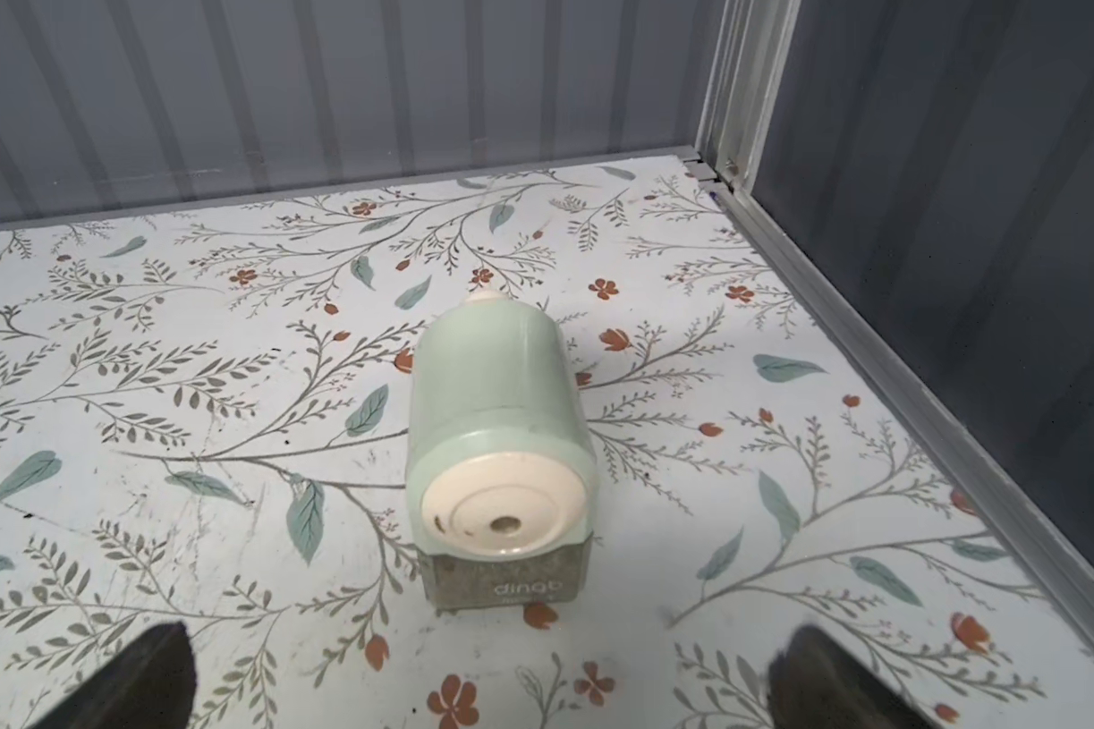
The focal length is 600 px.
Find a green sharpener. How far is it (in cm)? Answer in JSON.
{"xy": [499, 406], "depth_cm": 16.4}
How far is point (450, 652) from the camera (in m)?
0.20
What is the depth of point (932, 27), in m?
0.30
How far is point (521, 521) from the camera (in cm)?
16.9
